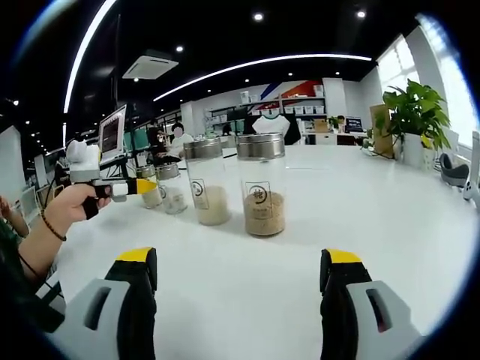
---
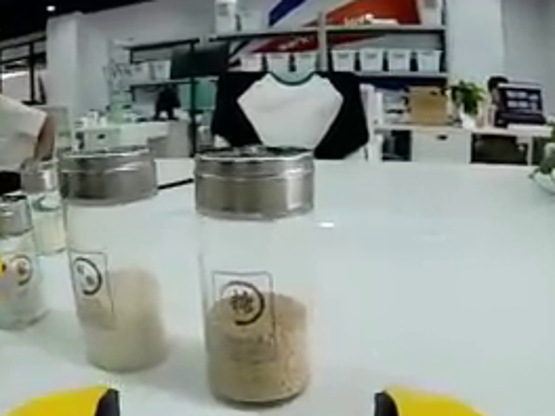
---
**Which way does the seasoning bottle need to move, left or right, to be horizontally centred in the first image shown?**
right

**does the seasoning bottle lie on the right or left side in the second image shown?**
left

